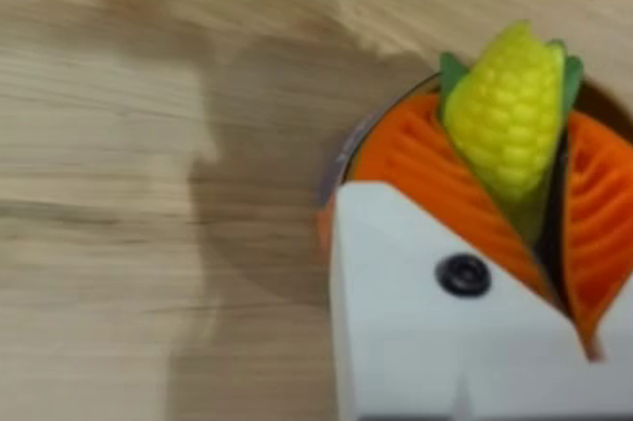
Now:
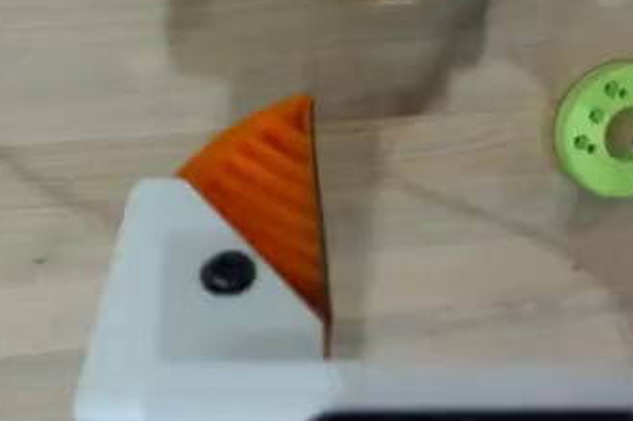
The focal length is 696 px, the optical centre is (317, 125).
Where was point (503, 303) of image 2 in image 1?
out of view
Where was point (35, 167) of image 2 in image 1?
out of view
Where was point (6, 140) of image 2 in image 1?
out of view
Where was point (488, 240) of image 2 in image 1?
out of view
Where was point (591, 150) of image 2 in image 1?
out of view
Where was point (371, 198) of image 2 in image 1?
out of view
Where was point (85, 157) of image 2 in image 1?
out of view
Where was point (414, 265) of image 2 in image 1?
out of view
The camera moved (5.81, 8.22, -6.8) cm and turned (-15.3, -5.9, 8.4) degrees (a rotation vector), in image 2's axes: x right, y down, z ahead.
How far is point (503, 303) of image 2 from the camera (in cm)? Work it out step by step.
In image 1: out of view, so can't triangulate
Depth by eye ~ 49.2 cm
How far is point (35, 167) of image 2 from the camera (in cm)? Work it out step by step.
In image 1: out of view, so can't triangulate
Depth by eye ~ 42.0 cm
